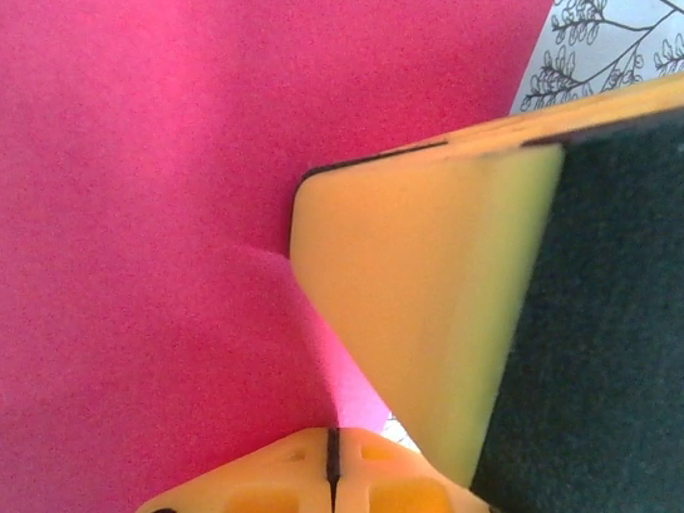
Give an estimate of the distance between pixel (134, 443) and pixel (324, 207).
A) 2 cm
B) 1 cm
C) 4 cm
C)
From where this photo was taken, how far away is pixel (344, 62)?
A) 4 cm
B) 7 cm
B)
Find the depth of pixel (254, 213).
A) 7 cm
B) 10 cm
A)
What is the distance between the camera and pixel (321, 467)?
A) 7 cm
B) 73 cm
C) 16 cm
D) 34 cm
A)
